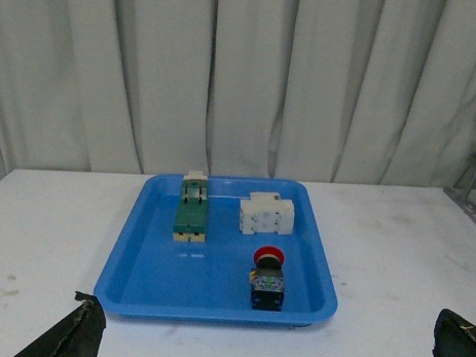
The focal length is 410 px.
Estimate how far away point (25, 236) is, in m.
0.581
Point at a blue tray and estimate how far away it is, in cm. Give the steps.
Position in the image: (157, 277)
Opposite edges: (117, 243), (324, 255)
Size in pixels = sqrt((324 - 117)^2 + (255 - 243)^2) = 207 px
Real size: about 25.8 cm
Distance = focal length * real size / size in pixels = 410 * 25.8 / 207 = 51.1 cm
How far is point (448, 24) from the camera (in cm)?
57.3
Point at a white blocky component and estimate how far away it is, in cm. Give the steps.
Position in the image: (264, 213)
Opposite edges: (240, 213), (294, 213)
Size in pixels = 294 - 240 = 54 px
Real size: about 7.8 cm
Distance = focal length * real size / size in pixels = 410 * 7.8 / 54 = 59.2 cm
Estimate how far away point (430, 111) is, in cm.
64.6
